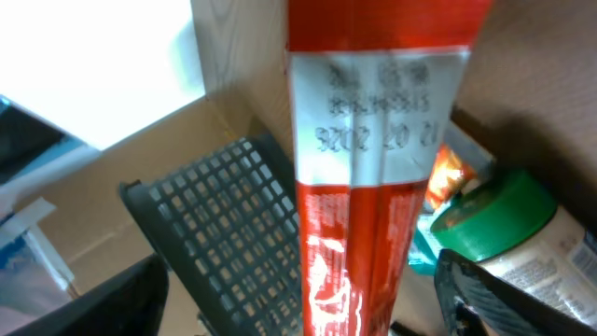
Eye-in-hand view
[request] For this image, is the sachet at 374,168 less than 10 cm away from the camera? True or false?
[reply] True.
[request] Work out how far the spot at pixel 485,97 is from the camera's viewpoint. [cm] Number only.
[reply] 18
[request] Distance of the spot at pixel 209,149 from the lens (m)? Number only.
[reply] 0.96
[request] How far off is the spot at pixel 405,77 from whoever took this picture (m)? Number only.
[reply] 0.06
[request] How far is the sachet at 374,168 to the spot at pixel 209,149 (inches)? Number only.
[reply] 37
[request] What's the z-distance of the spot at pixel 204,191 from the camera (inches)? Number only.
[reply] 21
